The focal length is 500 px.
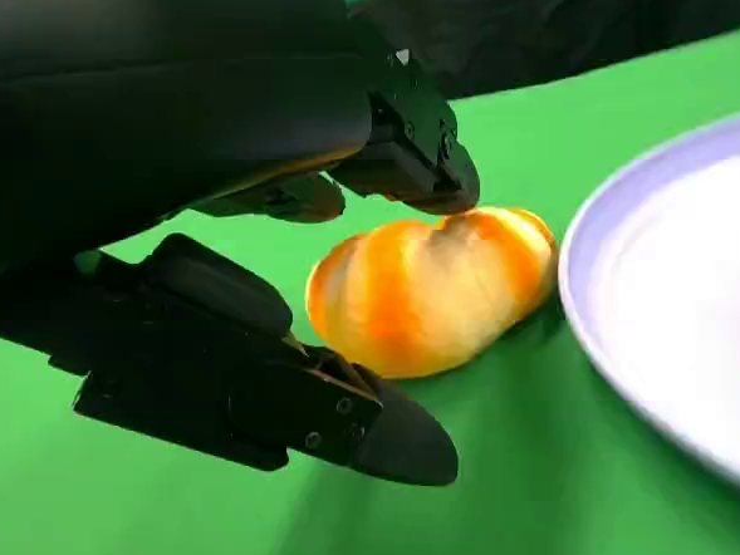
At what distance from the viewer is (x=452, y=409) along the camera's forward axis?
170 mm

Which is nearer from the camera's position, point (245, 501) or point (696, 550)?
point (696, 550)

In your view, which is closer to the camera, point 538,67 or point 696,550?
point 696,550

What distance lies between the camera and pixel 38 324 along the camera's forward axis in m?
0.076

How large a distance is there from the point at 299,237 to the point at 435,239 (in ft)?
0.630

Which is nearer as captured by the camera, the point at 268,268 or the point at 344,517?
the point at 344,517

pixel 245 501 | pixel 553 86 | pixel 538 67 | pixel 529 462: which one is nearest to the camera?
pixel 529 462

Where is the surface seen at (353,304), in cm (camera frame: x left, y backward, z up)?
(0.5, -16.6, -0.9)

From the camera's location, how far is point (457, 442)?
158mm

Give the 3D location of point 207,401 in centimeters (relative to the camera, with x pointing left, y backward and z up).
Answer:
(2.8, -8.7, -2.2)

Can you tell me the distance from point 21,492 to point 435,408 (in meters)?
0.199

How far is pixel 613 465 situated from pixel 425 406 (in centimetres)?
6.5

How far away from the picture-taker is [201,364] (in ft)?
0.281

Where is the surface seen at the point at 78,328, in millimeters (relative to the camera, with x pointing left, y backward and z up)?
(46, -78, -8)

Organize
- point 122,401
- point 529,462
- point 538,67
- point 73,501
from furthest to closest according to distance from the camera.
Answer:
1. point 538,67
2. point 73,501
3. point 529,462
4. point 122,401

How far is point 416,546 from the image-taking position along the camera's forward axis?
5.32 inches

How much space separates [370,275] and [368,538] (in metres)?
0.080

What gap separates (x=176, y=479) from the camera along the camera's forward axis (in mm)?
195

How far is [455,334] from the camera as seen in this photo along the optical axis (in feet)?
0.527

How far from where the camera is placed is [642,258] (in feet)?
0.590

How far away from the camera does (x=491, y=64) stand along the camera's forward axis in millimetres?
715

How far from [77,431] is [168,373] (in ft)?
0.703

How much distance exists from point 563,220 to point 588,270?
2.97 inches
